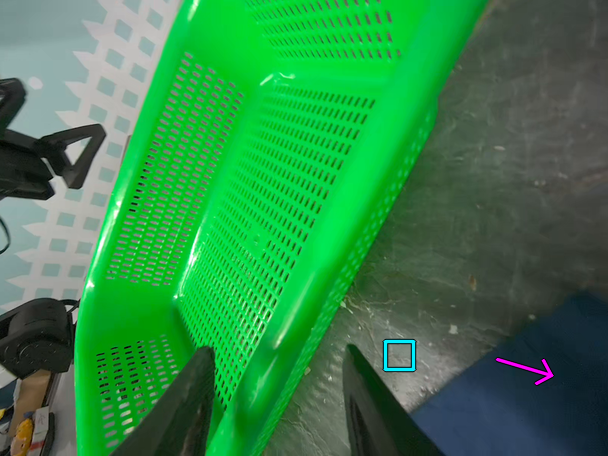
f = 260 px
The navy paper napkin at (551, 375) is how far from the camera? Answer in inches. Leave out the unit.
4.8
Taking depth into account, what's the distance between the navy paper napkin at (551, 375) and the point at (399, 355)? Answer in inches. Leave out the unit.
2.4
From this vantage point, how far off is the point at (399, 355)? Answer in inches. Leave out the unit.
6.2
